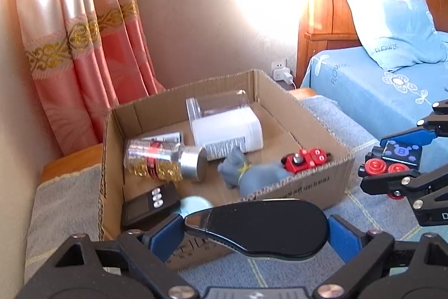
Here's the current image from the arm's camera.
depth to the black case @ column 259, row 230	0.13 meters
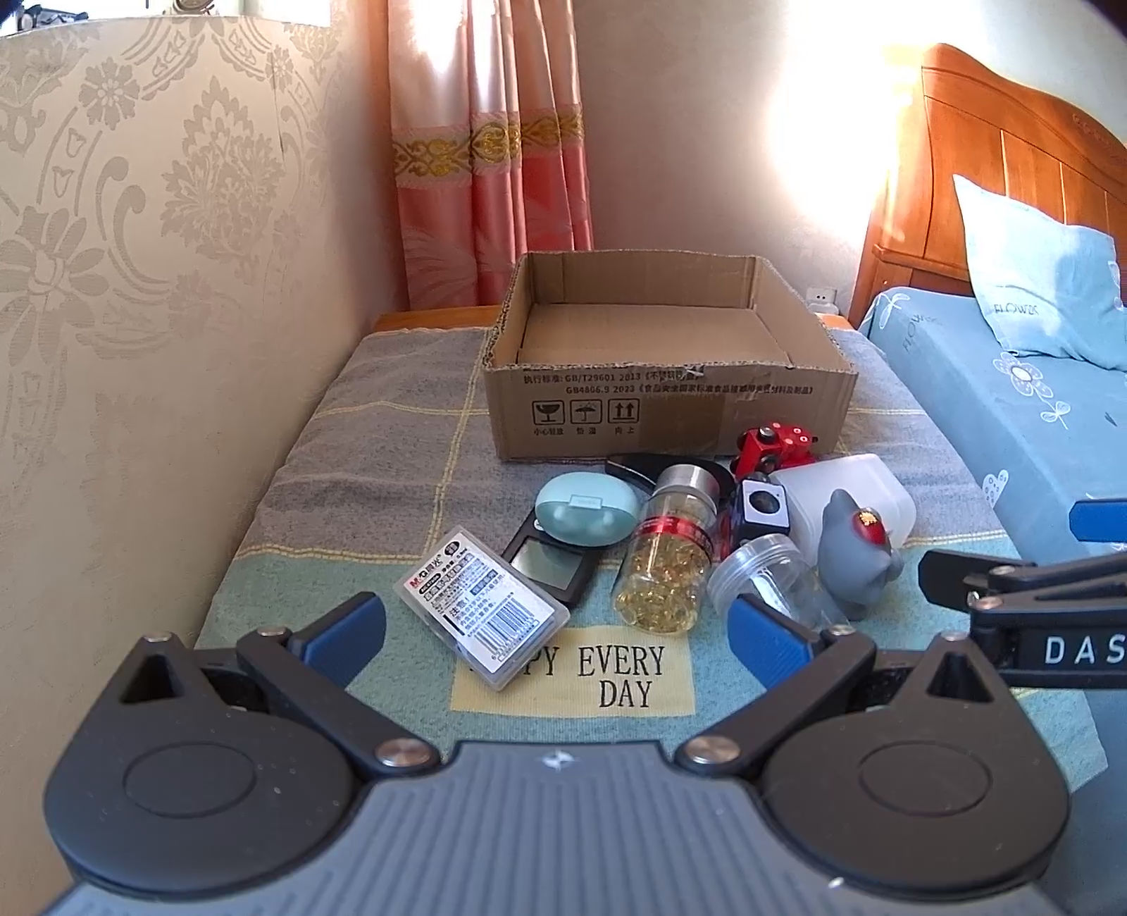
depth to the mint oval case @ column 587, row 508	0.29 meters
